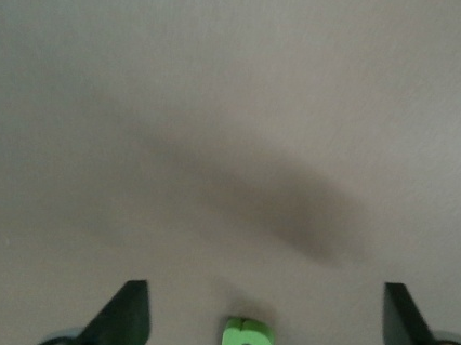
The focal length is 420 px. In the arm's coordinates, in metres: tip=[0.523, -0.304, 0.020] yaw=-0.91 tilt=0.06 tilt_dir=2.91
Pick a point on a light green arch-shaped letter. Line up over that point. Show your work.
Light green arch-shaped letter: at (251, 333)
Going straight down, the gripper lands at: (272, 278)
Error right in the picture ≈ -0.009 m
Error up in the picture ≈ -0.022 m
Picture right, in the arm's axes = (cos(yaw), sin(yaw)) = (cos(-0.91), sin(-0.91)) = (0.614, -0.790)
Picture up, in the arm's axes = (-sin(yaw), cos(yaw)) = (0.790, 0.614)
Move = error right · picture right + error up · picture up = -0.009 · (0.614, -0.790) + (-0.022) · (0.790, 0.614) = (-0.023, -0.006) m
Target = tip + move = (0.523, -0.304) + (-0.023, -0.006) = (0.500, -0.310) m
Length of the move = √((-0.023)² + (-0.006)²) = 0.024 m
Lined up to begin with (within 0.02 m)? 0.024 ≥ 0.02, so no
